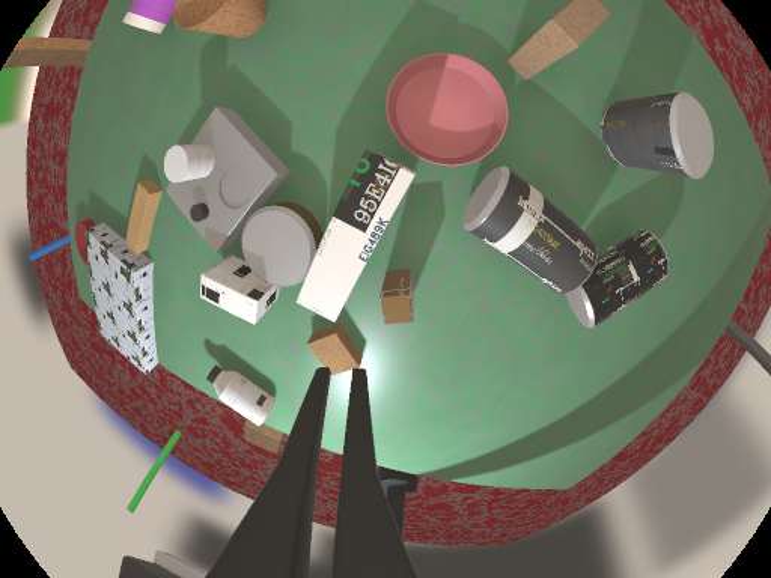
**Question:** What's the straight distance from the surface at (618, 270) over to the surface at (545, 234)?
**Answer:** 4.2 inches

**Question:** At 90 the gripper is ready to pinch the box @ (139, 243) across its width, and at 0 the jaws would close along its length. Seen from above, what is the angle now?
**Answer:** 48°

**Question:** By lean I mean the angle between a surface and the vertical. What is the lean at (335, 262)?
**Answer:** 90°

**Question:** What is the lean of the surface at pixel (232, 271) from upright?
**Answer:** 0°

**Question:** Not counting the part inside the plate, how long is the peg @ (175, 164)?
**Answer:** 1.6 inches

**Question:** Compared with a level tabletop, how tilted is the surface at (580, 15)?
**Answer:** 0°

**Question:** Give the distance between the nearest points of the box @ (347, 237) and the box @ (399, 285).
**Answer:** 1.0 inches

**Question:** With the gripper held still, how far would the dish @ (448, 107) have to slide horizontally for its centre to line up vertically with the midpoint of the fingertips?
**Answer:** 6.0 inches

